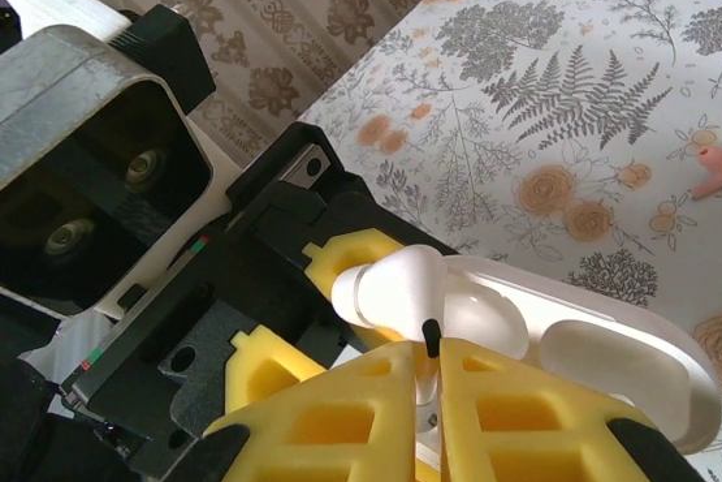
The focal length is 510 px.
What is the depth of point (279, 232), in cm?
13.2
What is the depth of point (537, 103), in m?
0.396
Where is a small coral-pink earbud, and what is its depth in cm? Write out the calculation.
Position in the image: (716, 173)
Edge pixels: (713, 194), (721, 146)
Size in the image = sqrt((721 - 713)^2 + (194 - 146)^2) = 49 px
True size: about 2.8 cm
Distance from the camera = focal length * true size / size in the image = 510 * 2.8 / 49 = 29.1 cm
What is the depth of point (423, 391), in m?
0.091
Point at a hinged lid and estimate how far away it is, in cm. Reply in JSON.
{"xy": [631, 369], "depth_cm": 8.2}
